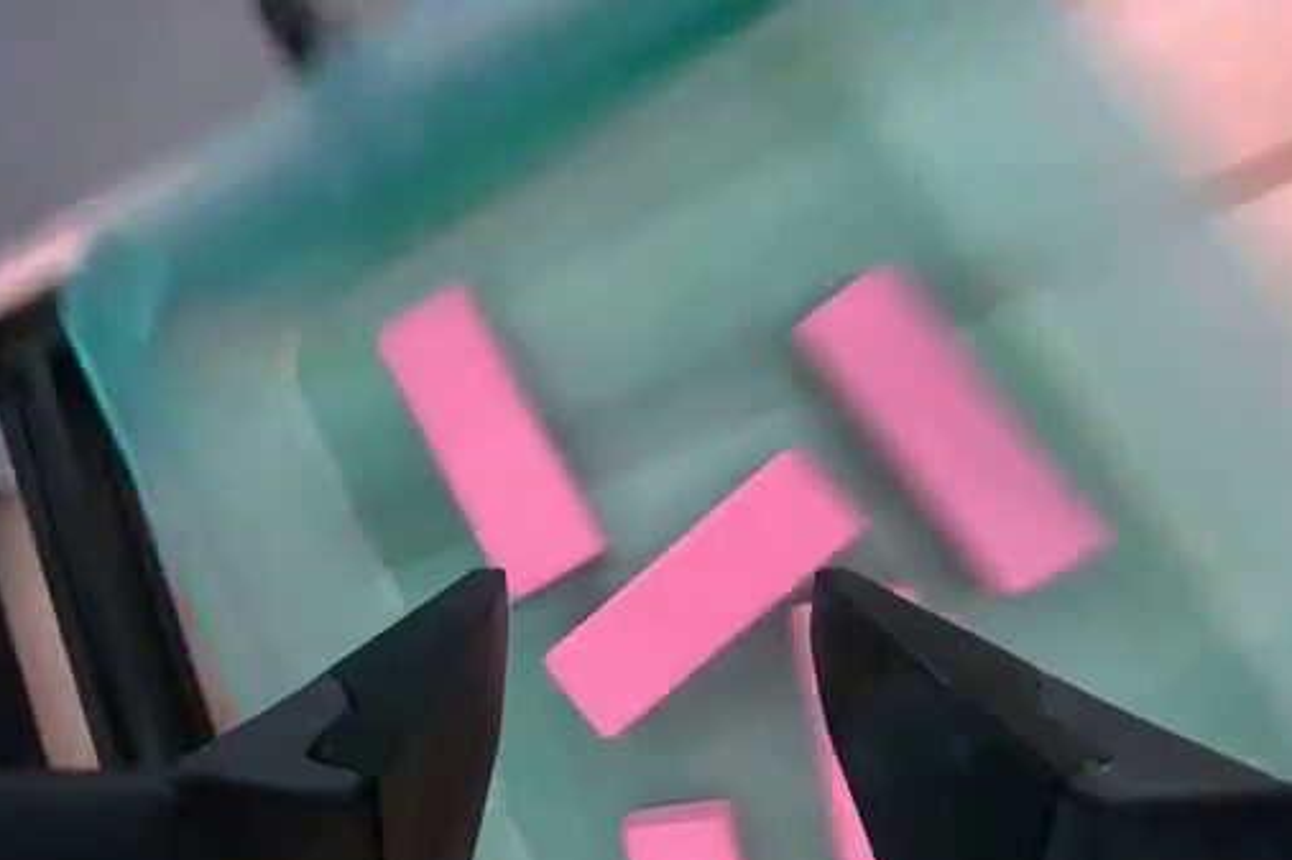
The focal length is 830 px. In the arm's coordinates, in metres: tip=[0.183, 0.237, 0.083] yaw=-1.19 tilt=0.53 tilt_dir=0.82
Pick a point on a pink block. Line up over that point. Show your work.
Pink block: at (782, 524)
Where the gripper would land: (726, 595)
Error right in the picture: about 0.013 m
Error up in the picture: about 0.016 m
Picture right, in the arm's axes = (cos(yaw), sin(yaw)) = (cos(-1.19), sin(-1.19)) = (0.372, -0.928)
Picture up, in the arm's axes = (-sin(yaw), cos(yaw)) = (0.928, 0.372)
Move = error right * picture right + error up * picture up = 0.013 * (0.372, -0.928) + 0.016 * (0.928, 0.372) = (0.020, -0.006) m
New position = tip + move = (0.183, 0.237) + (0.020, -0.006) = (0.203, 0.231) m
Length of the move = sqrt(0.020^2 + (-0.006)^2) = 0.021 m
Lined up before the move (within 0.02 m)? 0.021 >= 0.02, so no
